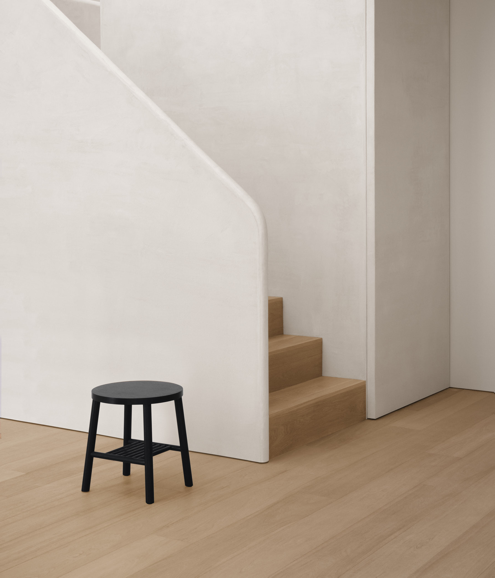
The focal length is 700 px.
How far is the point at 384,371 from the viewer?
145 inches

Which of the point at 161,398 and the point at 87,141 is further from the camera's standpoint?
the point at 87,141

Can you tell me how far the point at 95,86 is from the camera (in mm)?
3238

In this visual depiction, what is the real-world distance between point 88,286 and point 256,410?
3.47ft

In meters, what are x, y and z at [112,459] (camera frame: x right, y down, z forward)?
(-0.49, 0.62, 2.58)

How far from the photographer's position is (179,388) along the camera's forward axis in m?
2.65

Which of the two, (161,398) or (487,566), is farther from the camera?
(161,398)

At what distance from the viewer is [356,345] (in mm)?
3633

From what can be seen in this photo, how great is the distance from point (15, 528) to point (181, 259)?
1295mm

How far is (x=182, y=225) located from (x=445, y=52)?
2074 mm

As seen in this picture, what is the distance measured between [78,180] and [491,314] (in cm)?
246

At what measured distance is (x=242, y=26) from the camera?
3836mm

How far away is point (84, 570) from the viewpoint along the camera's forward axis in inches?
78.9

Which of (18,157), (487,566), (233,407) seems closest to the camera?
(487,566)

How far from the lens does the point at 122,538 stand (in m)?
2.21

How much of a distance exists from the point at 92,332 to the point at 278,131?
146 centimetres

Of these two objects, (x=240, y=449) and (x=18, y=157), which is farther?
(x=18, y=157)

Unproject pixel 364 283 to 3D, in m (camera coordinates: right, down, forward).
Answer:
(0.60, -0.03, 3.58)

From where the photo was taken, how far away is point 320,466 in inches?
114

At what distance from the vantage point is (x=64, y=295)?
3.47 meters

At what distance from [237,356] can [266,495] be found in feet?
2.03

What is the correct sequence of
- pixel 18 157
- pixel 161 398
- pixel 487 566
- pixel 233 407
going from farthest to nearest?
pixel 18 157 > pixel 233 407 > pixel 161 398 > pixel 487 566

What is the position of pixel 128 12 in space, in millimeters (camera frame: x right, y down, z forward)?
(-723, -1686, 4281)
